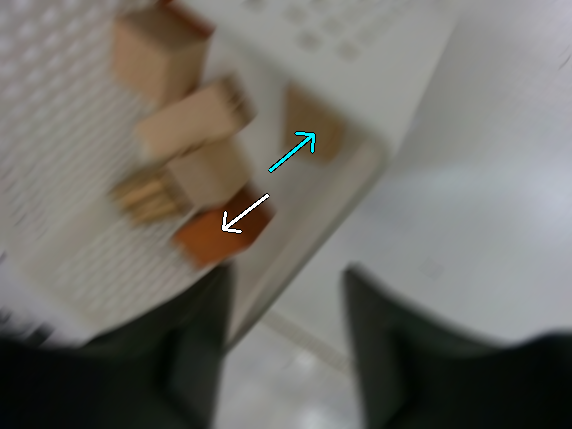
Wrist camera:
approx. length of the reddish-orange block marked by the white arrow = 6.0 cm
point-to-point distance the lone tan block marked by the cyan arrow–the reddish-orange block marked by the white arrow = 7.9 cm
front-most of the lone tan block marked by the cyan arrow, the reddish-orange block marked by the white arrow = the lone tan block
